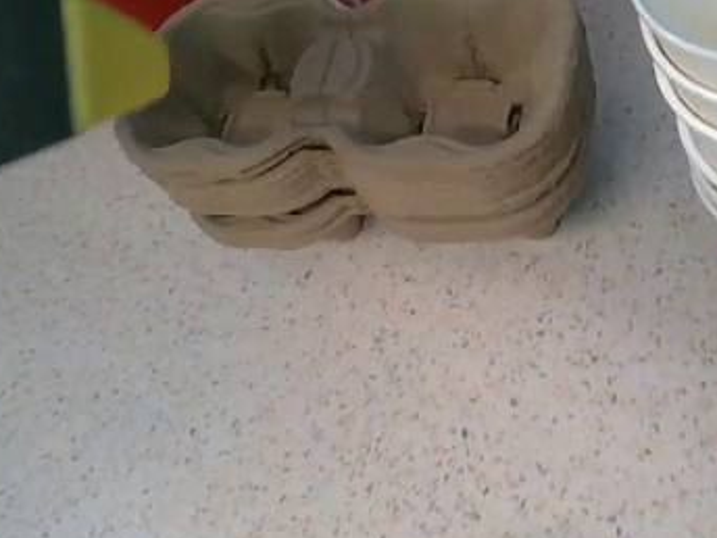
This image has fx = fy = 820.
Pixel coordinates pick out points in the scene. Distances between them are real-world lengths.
line length the spot at <661, 349> to the spot at <670, 522> - 7.5 centimeters.
the spot at <180, 307> ↔ the spot at <311, 32> distance - 18.1 centimeters.
lens-to-spot at <661, 349> distance - 34.5 centimeters.
